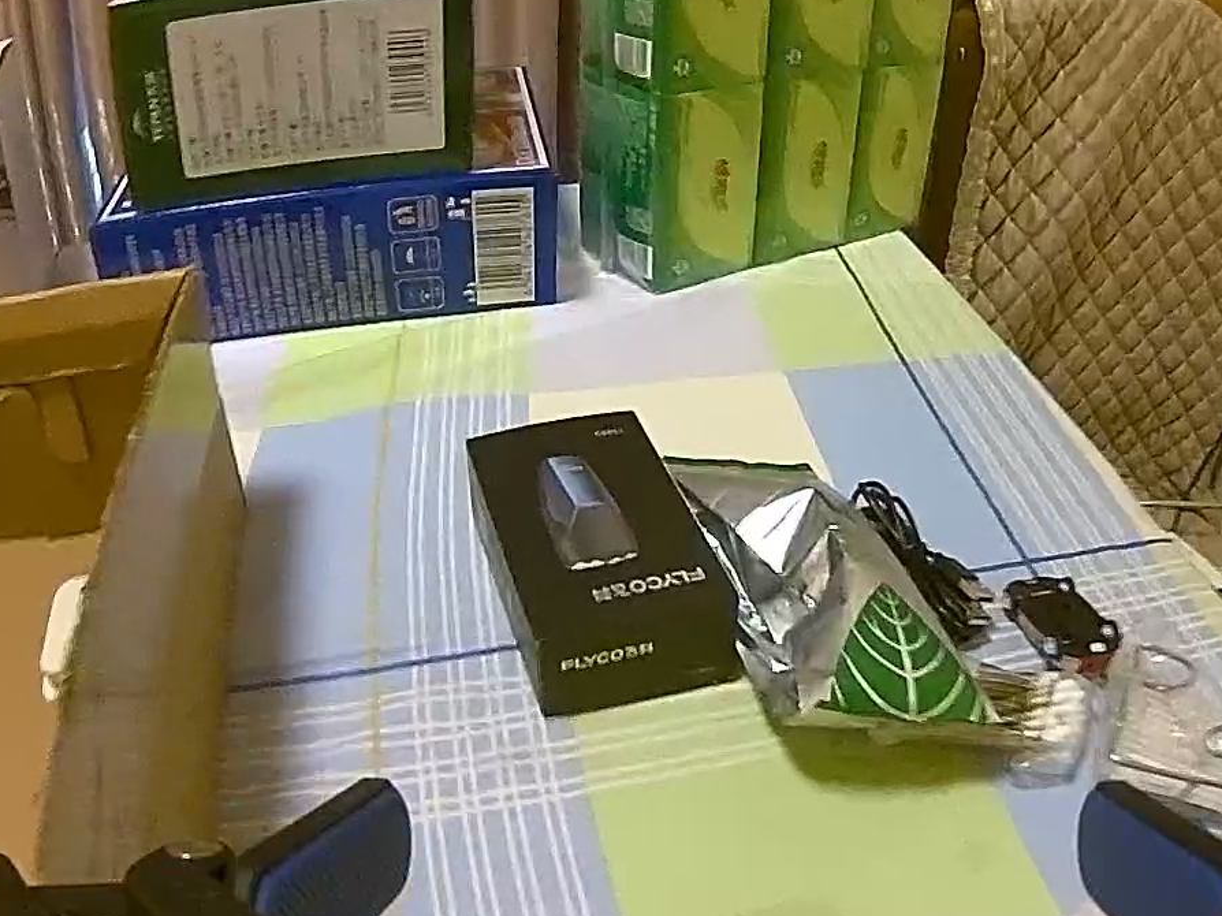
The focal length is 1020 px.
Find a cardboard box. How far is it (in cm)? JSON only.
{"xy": [466, 241], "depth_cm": 55.7}
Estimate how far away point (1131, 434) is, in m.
0.987
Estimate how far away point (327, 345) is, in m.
0.549
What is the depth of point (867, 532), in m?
0.418
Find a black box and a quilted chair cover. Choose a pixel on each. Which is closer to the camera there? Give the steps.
Black box: pixel (618, 592), depth ≈ 37.2 cm
Quilted chair cover: pixel (1133, 148), depth ≈ 79.7 cm
Compare the depths: 37.2 < 79.7
Answer: black box
